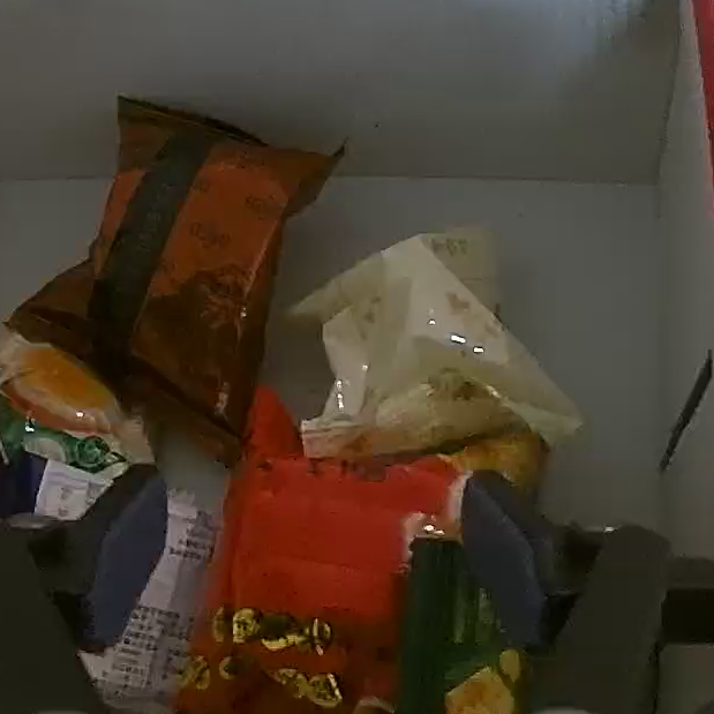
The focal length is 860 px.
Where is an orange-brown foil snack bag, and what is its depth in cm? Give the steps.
Position in the image: (164, 305)
Edges: (121, 395), (214, 120)
Size in pixels = √((214 - 121)² + (395 - 120)²) = 290 px
Actual size ≈ 8.8 cm
Distance = focal length × actual size / size in pixels = 860 × 8.8 / 290 = 26.1 cm
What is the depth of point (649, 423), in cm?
23.3
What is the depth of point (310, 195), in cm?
25.6
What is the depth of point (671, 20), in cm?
20.9
